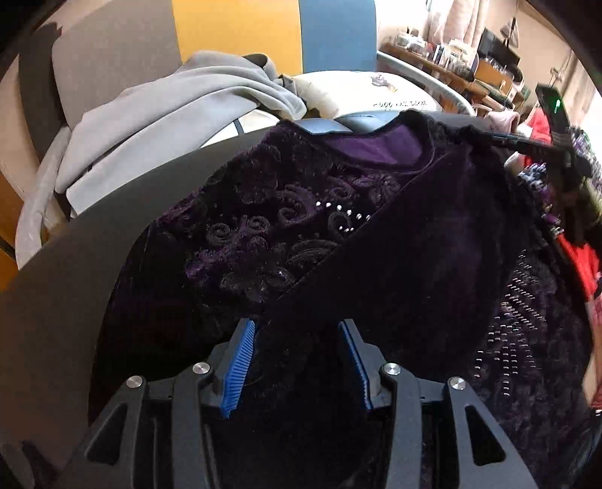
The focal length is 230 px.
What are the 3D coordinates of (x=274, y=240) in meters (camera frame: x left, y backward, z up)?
(0.013, -0.140, 0.013)

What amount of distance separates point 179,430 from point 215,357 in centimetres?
3.8

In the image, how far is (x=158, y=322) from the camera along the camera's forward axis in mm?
108

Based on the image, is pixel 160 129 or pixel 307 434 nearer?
pixel 307 434

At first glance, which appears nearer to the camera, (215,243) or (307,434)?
(307,434)

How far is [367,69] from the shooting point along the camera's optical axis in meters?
0.66

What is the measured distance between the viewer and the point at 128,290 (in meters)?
0.11

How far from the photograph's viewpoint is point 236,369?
0.08 metres

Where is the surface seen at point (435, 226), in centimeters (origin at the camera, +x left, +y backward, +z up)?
(-10.7, -15.3, 2.7)

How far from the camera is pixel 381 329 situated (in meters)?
0.13

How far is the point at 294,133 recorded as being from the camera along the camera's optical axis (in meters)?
0.16

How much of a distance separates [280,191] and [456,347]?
0.16m

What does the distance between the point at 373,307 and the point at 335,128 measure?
20.8 centimetres

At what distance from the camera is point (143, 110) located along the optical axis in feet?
1.00

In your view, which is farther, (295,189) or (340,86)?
(340,86)

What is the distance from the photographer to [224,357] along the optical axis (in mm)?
80

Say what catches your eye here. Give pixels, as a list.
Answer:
- black leather-look table (56, 301)

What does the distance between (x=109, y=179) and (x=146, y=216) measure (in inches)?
9.35
